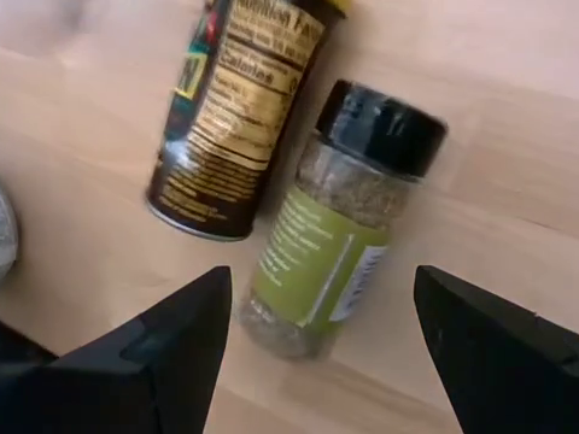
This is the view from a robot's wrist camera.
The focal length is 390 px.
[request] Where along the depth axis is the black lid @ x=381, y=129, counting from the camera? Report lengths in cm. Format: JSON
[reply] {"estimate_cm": 12.8}
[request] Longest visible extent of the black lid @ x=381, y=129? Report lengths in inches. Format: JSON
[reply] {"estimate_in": 1.7}
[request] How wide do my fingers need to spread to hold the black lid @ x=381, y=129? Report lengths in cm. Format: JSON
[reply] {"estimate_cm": 2.1}
